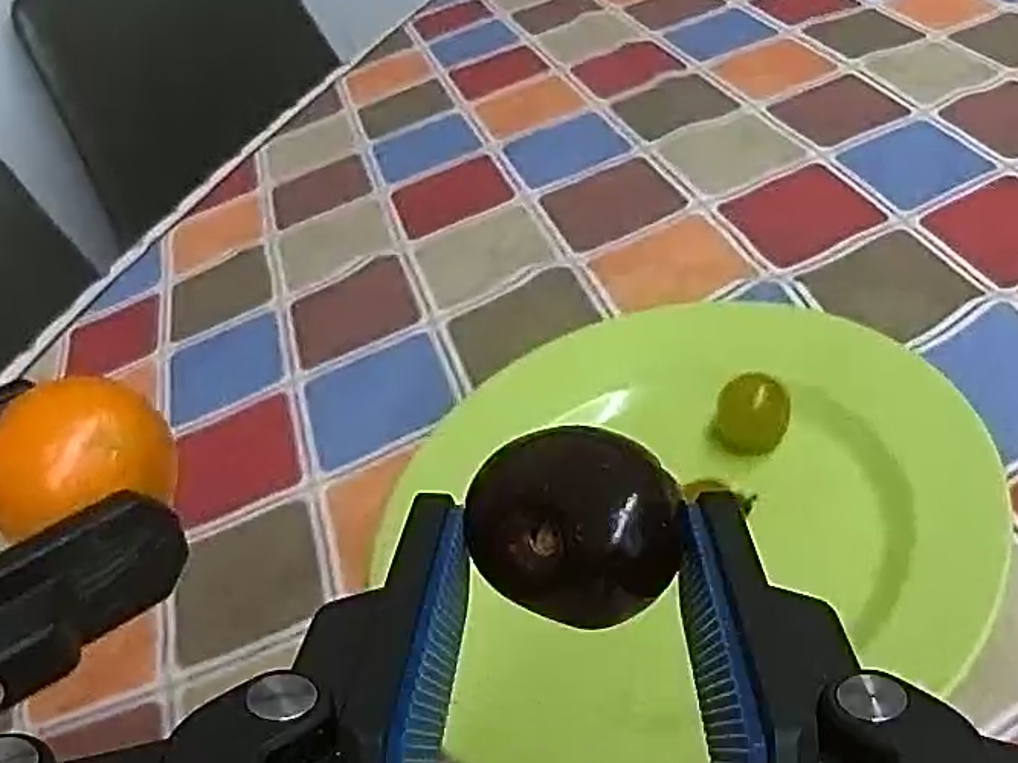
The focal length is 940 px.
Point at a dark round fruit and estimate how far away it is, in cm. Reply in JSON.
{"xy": [571, 519], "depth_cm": 11.0}
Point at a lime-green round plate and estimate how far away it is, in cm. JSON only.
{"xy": [876, 511], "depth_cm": 30.0}
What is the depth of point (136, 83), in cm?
100.8
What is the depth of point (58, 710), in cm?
30.3
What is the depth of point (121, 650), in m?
0.33
